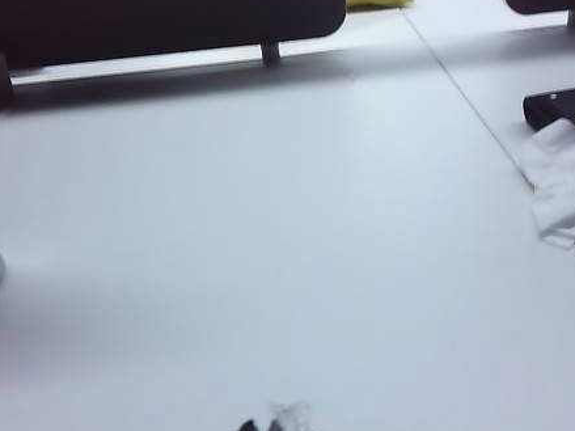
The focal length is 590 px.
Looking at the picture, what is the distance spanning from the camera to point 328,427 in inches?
11.01

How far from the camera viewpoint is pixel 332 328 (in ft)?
1.10

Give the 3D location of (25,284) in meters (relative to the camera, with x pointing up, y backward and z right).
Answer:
(-0.045, -0.406, -0.172)

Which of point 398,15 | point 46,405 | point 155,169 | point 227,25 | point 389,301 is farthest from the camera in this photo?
point 398,15

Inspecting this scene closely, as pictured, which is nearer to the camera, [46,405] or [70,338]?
[46,405]

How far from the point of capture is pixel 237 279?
15.05 inches

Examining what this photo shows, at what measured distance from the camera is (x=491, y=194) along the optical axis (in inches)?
17.00

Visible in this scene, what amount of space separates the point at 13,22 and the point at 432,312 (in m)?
0.63

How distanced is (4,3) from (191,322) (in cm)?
54.3

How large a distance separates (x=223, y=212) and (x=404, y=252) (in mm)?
145

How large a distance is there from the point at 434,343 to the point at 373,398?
0.05 metres

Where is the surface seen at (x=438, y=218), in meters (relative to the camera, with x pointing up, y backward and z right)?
(-0.002, -0.413, 0.106)

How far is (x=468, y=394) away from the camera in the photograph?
11.19 inches

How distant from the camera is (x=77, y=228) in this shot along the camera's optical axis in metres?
0.46

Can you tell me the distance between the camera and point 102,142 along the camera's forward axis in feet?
1.95

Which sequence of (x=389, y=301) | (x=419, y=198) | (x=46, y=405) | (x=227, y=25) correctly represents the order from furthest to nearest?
(x=227, y=25)
(x=419, y=198)
(x=389, y=301)
(x=46, y=405)

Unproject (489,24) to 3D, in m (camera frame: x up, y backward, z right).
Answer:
(0.264, -0.802, 0.278)

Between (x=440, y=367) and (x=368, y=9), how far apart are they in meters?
0.76

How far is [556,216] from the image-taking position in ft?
1.28

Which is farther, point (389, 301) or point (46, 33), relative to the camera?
point (46, 33)

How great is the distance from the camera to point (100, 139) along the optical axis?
602 millimetres

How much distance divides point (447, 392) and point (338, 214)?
0.17 meters

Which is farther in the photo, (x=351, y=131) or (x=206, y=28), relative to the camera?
(x=206, y=28)
